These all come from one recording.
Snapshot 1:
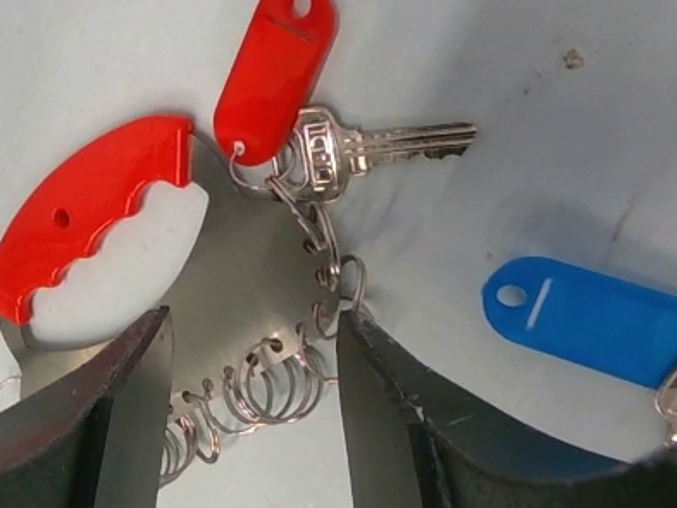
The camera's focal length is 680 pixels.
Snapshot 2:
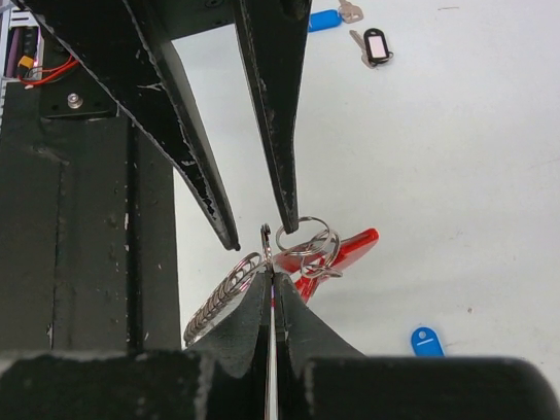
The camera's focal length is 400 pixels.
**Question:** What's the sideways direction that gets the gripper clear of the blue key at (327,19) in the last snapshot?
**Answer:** left

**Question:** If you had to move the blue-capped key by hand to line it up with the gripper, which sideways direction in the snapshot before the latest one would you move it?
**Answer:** left

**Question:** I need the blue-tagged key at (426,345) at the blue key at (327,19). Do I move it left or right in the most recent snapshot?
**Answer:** left

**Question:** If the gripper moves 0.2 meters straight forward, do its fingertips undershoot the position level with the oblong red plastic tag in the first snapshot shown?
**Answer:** no

